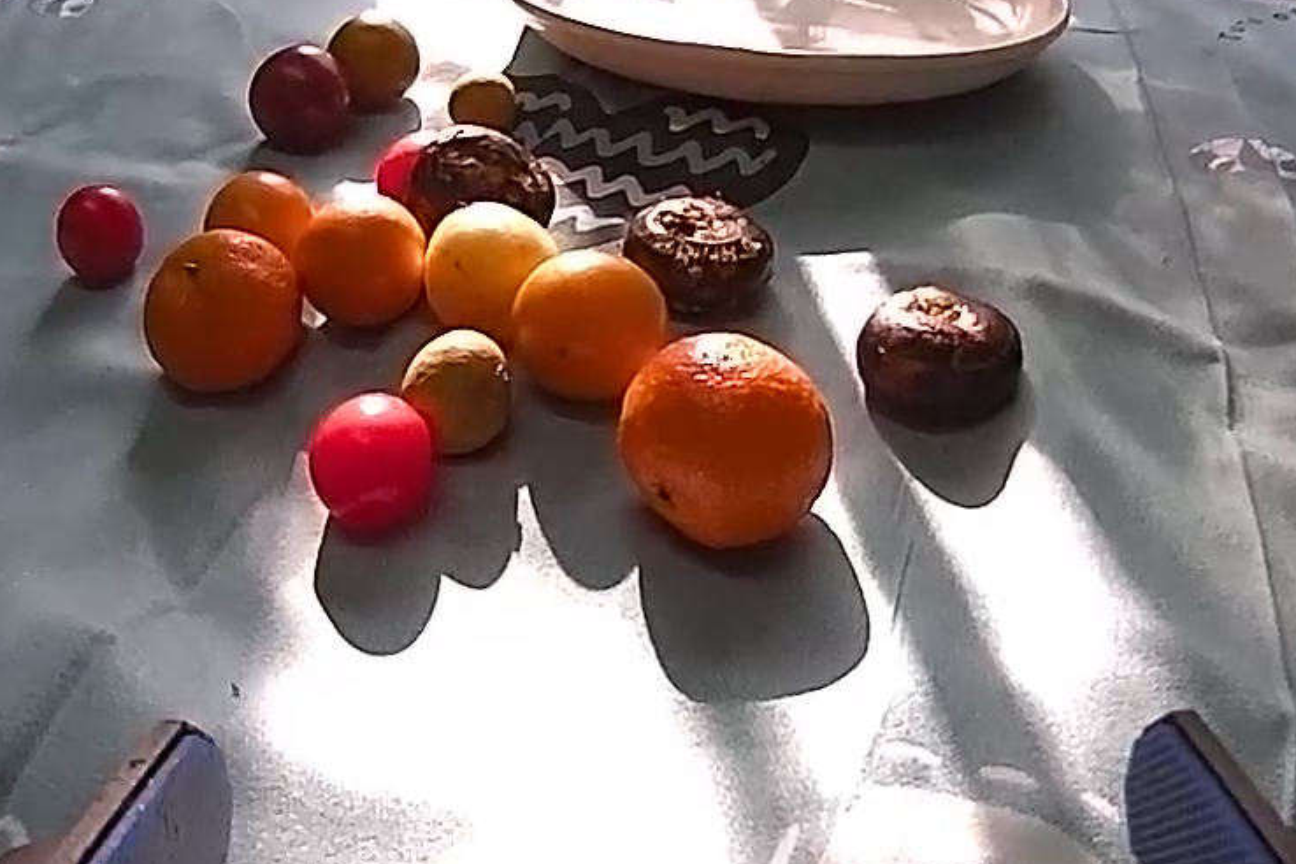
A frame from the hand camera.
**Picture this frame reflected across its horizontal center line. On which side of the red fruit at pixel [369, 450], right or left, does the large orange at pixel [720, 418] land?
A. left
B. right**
B

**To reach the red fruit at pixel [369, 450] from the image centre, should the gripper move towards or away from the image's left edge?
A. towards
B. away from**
A

